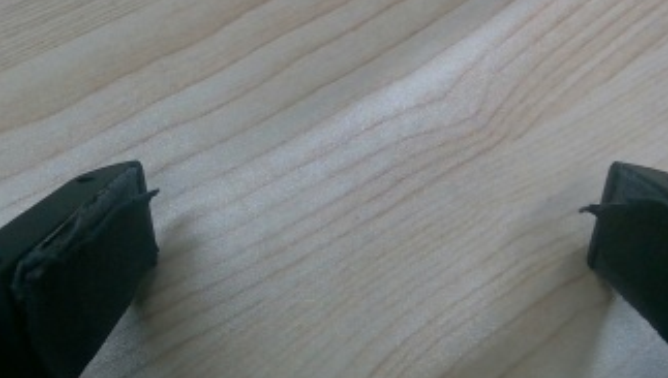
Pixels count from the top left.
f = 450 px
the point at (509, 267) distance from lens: 9.9cm
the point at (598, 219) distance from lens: 8.4cm
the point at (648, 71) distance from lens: 11.6cm
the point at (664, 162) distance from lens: 10.8cm
